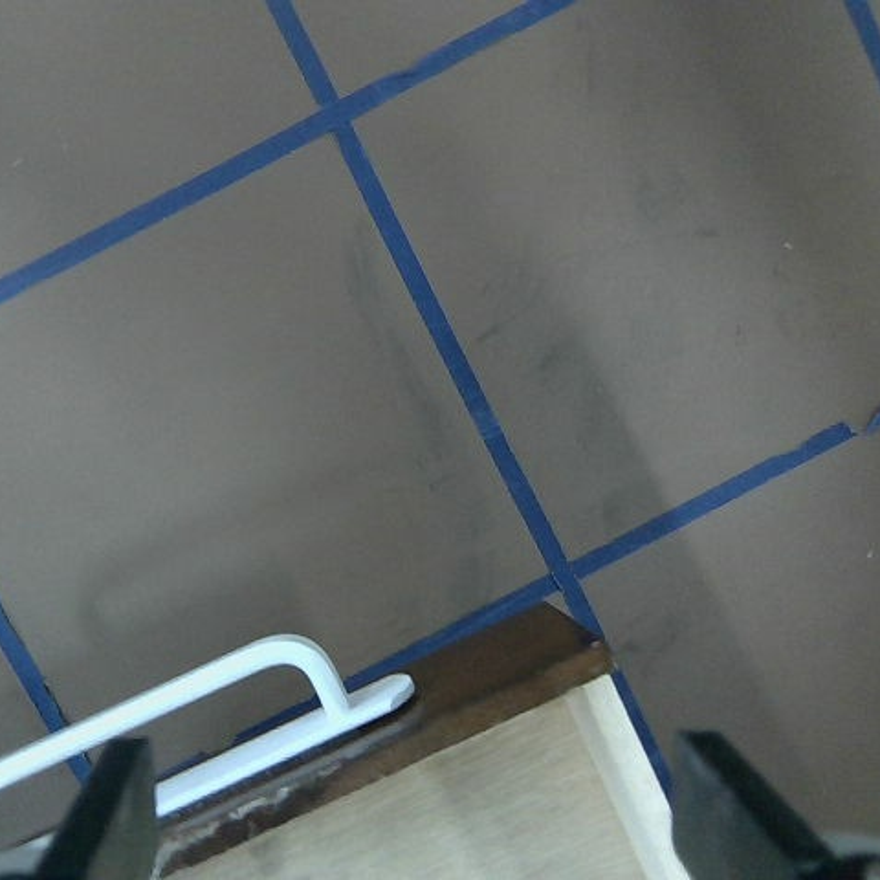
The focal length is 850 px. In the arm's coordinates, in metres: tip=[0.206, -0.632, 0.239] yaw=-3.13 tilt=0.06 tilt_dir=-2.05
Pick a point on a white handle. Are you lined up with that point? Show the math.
White handle: pixel (345, 710)
Where the gripper would land: (355, 544)
Offset right in the picture ≈ -0.009 m
Offset up in the picture ≈ -0.028 m
Picture right, in the arm's axes = (cos(yaw), sin(yaw)) = (cos(-3.13), sin(-3.13)) = (-1.000, -0.012)
Picture up, in the arm's axes = (-sin(yaw), cos(yaw)) = (0.012, -1.000)
Move = offset right × picture right + offset up × picture up = -0.009 × (-1.000, -0.012) + (-0.028) × (0.012, -1.000) = (0.009, 0.028) m
New position = tip + move = (0.206, -0.632) + (0.009, 0.028) = (0.215, -0.604) m
Distance to move = √(0.009² + 0.028²) = 0.029 m
Lined up (within 0.02 m)? 0.029 ≥ 0.02, so no
